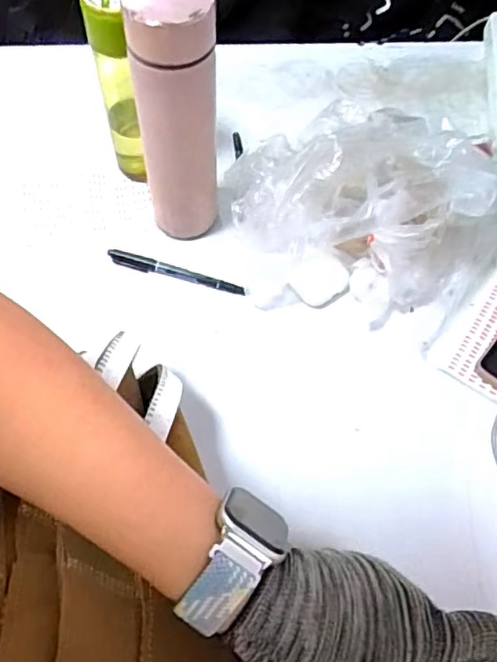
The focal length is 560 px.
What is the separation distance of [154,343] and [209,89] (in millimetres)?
229

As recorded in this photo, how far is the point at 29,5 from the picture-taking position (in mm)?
1552

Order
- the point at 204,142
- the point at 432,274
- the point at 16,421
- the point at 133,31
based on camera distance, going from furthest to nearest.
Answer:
the point at 432,274, the point at 204,142, the point at 133,31, the point at 16,421

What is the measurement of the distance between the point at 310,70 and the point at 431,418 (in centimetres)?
46.7

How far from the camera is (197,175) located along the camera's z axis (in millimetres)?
472

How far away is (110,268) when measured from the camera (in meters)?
0.551

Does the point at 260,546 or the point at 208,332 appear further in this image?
the point at 208,332

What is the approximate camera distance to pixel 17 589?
291mm

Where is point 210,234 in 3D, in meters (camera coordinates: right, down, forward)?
(-0.039, -0.098, 0.574)

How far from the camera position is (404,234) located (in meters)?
0.480

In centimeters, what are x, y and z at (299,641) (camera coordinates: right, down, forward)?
(2.4, 14.5, 26.3)

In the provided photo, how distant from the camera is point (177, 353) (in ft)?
1.707

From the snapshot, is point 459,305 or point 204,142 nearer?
point 204,142

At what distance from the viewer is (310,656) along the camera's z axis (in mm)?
262

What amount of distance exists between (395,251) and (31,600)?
0.376 meters

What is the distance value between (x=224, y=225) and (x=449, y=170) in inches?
8.74

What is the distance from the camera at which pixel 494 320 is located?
535 millimetres

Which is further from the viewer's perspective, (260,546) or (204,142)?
(204,142)

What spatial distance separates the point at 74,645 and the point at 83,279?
1.149 ft

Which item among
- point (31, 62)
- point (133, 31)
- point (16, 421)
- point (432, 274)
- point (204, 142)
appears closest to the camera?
point (16, 421)

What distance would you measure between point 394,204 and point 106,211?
28.4 cm

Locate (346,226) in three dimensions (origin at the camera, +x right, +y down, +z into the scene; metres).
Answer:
(0.083, -0.088, 0.479)

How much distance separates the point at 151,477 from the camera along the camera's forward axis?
27.6cm
